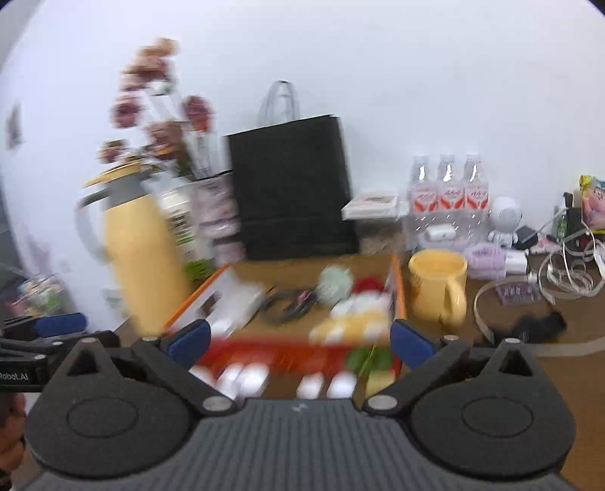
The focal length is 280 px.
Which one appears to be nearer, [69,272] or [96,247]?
[96,247]

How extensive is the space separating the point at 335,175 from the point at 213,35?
1.689 feet

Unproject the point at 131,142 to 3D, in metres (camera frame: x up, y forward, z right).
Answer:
(0.363, 0.748, -0.563)

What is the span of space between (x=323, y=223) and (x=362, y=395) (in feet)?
1.172

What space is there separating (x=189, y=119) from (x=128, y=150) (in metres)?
0.262

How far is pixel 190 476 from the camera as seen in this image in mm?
33

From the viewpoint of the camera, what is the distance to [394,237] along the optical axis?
0.541 metres

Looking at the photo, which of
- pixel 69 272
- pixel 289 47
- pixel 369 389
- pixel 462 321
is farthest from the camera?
pixel 69 272

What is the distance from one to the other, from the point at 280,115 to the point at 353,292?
434mm

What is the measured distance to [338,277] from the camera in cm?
46.7

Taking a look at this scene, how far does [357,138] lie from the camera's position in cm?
57.7

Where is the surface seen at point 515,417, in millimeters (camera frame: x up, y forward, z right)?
(-36, 40, 46)

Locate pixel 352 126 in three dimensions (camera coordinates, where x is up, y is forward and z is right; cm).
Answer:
(27.8, 57.0, 10.8)

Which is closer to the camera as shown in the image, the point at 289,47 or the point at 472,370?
the point at 472,370

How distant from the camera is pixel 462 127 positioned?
19.42 inches

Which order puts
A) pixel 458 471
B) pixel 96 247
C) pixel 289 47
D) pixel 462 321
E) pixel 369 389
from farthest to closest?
1. pixel 289 47
2. pixel 96 247
3. pixel 462 321
4. pixel 369 389
5. pixel 458 471

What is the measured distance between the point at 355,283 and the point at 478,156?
15.47 inches

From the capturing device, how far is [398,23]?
1.416ft

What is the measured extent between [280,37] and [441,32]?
36.9 centimetres

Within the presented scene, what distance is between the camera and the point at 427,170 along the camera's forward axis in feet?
1.814

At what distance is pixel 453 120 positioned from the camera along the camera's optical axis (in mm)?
494

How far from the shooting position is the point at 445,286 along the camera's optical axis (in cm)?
35.9

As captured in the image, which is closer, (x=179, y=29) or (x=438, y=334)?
(x=438, y=334)
